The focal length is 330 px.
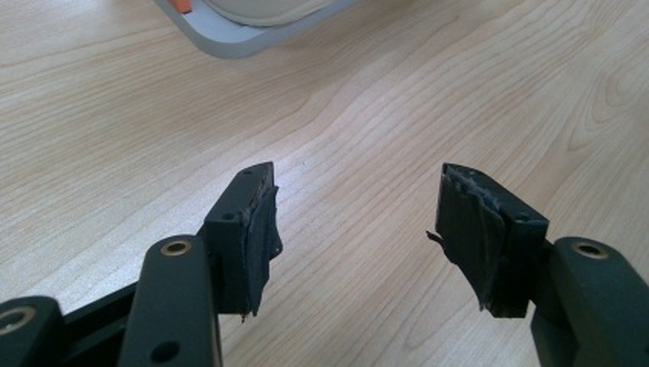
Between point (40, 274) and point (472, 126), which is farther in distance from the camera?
point (472, 126)

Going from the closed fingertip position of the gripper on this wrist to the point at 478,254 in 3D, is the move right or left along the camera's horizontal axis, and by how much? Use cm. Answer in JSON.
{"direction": "right", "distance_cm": 2.9}

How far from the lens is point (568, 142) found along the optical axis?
0.772 feet

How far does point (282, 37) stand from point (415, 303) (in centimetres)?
16.8

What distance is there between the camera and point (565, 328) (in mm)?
63

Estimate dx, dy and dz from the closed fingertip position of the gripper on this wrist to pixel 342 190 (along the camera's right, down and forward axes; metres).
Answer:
(-0.001, 0.002, 0.063)

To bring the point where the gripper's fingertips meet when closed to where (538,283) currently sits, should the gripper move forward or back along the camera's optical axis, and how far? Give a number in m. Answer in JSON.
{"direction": "back", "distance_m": 0.038}

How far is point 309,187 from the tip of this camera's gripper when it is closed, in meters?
0.061

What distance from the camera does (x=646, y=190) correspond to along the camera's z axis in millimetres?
237

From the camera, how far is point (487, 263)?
8.0cm

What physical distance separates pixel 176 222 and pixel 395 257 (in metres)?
0.105

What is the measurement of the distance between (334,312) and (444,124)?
0.135 metres

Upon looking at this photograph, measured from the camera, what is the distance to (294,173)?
6.74 inches

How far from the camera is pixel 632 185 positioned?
235 mm

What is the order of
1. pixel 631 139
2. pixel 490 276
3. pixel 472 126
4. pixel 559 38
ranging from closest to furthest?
1. pixel 490 276
2. pixel 472 126
3. pixel 631 139
4. pixel 559 38

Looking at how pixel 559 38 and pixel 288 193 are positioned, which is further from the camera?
pixel 559 38

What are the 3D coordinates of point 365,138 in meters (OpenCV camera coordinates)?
(0.023, -0.026, 0.191)

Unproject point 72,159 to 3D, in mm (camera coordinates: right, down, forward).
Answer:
(-112, -11, 146)

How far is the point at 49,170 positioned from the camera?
142 mm

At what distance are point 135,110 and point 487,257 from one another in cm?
16.5

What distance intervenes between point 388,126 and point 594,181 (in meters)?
0.154

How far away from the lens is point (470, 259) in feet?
0.288

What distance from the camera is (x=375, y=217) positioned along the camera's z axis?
0.173 m

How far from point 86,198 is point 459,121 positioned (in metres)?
0.209

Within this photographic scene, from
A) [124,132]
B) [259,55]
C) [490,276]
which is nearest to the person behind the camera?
[490,276]

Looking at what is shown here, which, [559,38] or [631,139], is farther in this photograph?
[559,38]

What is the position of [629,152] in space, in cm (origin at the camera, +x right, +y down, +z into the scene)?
(23.0, -2.4, 24.9)
